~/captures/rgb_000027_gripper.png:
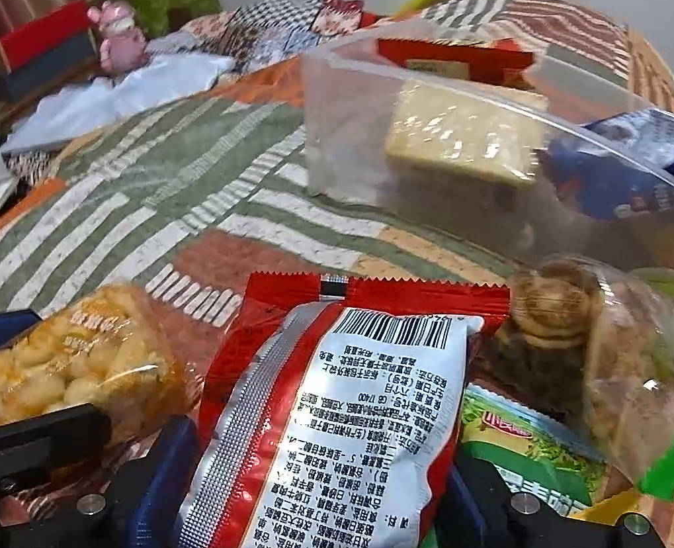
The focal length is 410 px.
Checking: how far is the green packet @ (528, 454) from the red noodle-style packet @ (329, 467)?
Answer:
6.4 cm
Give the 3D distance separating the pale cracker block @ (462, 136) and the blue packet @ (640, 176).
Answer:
7.7 cm
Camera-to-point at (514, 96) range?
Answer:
17.3 cm
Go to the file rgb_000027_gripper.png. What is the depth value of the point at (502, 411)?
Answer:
11.7 cm
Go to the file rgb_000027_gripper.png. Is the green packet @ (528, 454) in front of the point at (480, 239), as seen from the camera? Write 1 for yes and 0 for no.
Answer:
1
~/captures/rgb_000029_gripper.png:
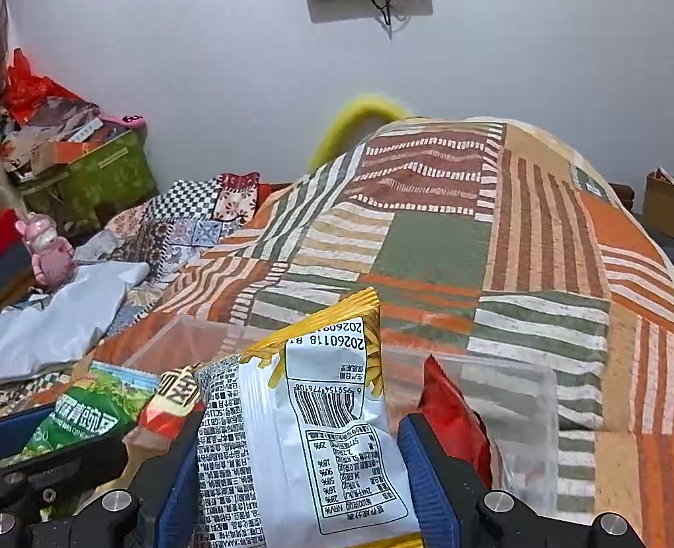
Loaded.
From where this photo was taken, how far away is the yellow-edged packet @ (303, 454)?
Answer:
9.3 cm
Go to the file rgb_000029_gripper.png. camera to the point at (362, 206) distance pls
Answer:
47.9 cm
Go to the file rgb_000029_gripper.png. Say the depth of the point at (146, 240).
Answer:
96.5 cm
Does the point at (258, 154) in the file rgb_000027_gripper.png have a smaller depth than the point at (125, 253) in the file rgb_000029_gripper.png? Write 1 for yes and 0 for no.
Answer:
1
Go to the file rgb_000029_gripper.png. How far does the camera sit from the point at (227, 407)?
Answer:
9.9 cm
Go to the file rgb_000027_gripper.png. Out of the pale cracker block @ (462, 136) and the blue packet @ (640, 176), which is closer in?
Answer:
the blue packet
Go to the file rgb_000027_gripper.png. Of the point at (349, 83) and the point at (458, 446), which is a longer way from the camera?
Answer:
the point at (349, 83)
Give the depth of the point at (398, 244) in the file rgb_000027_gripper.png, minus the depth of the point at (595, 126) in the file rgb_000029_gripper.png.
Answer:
-103.0 cm
